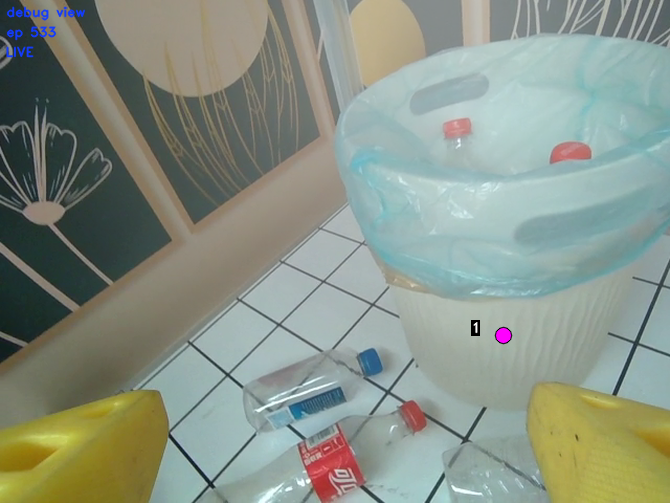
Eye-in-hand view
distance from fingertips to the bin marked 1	279 mm
